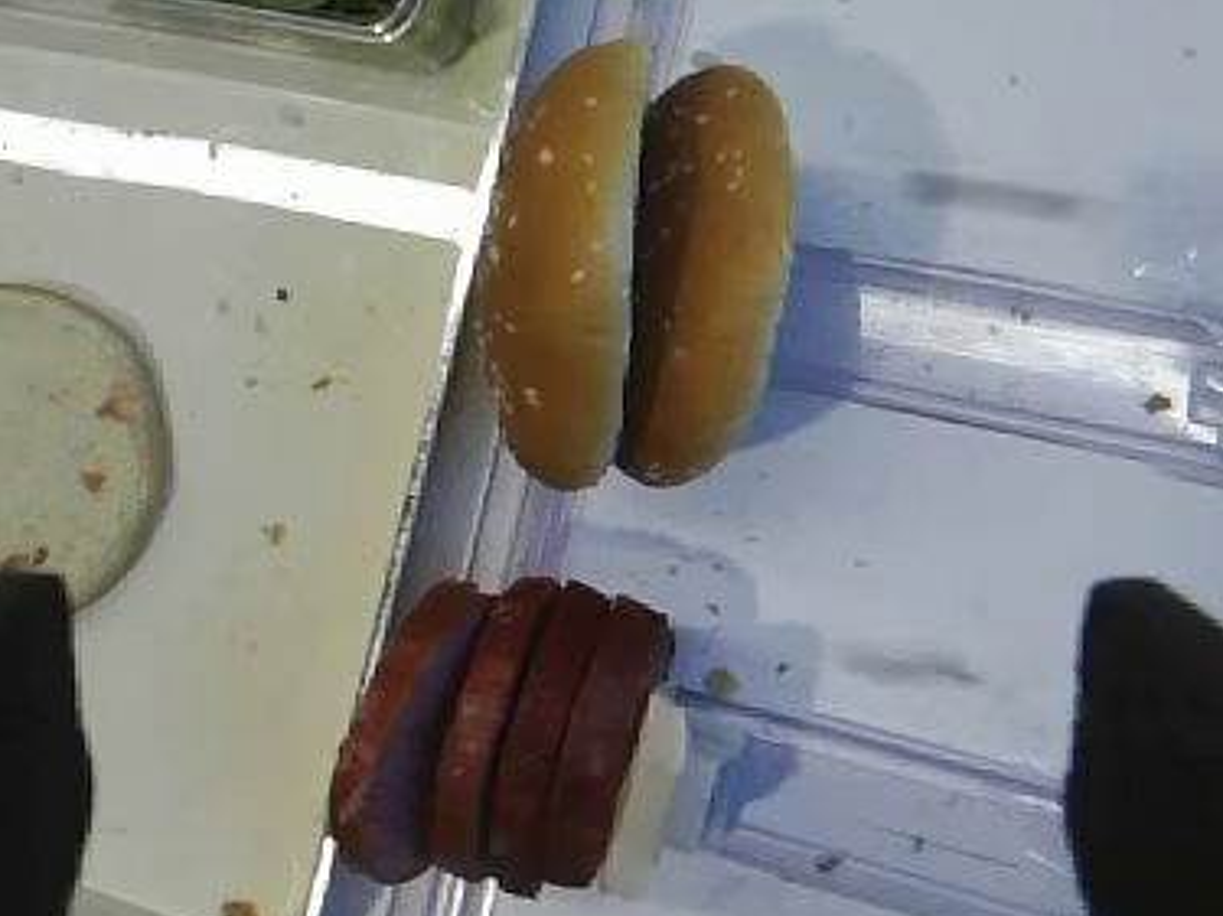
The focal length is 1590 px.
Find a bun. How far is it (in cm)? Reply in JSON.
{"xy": [719, 167], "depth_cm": 31.5}
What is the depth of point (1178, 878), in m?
0.10
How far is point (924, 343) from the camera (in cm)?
37.8
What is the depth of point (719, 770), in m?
0.34
